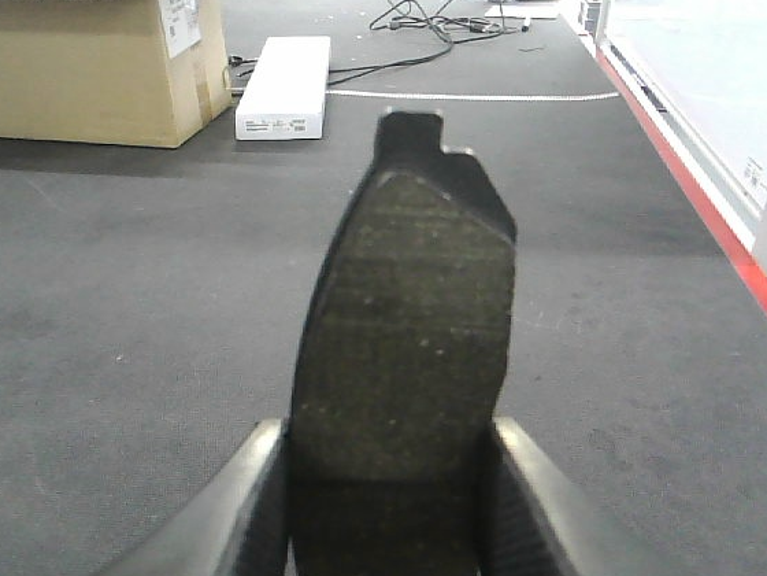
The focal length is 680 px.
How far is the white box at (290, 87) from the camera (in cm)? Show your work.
True size: about 13.6 cm
Edges: (247, 87), (325, 87)
Apparent size = 325 - 247 = 78 px
Depth = focal length * true size / apparent size = 680 * 13.6 / 78 = 118.6 cm
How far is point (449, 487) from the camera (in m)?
0.125
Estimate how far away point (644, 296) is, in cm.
69.3
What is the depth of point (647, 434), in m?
0.524
